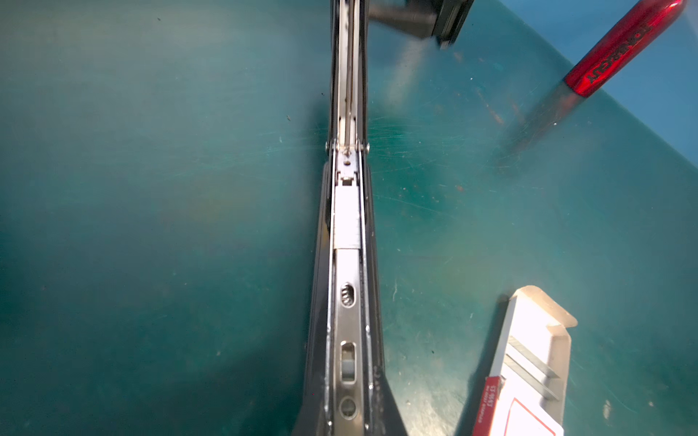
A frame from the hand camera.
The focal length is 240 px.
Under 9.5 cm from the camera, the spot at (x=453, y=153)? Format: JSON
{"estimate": false}

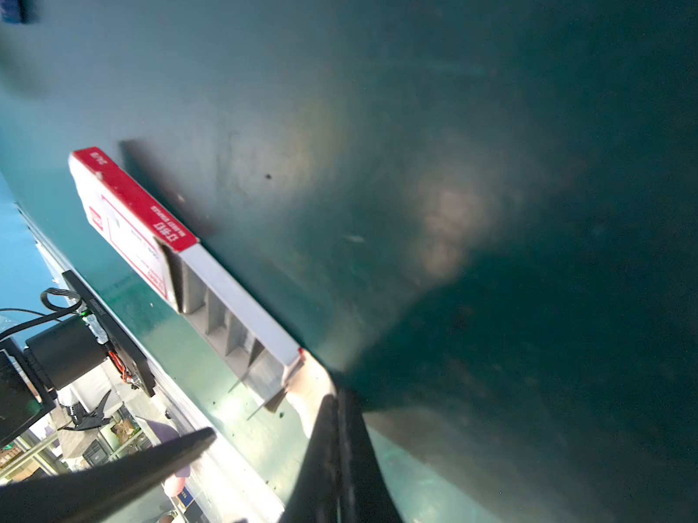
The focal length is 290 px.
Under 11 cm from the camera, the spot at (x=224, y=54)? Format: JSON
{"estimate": true}

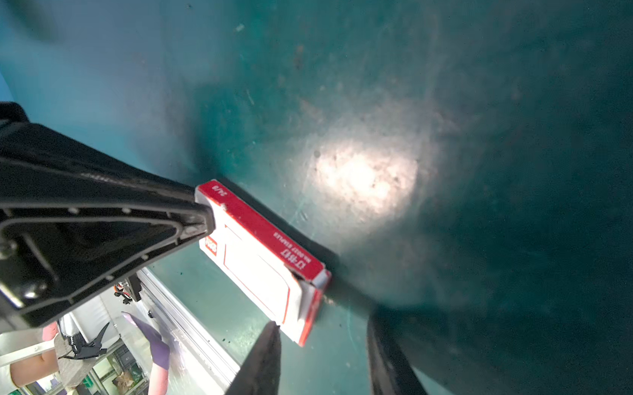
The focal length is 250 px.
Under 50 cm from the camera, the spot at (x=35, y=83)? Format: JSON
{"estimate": true}

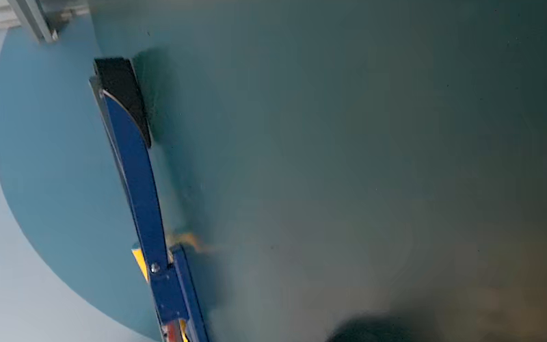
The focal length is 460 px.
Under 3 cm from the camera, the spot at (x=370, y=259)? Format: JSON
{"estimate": false}

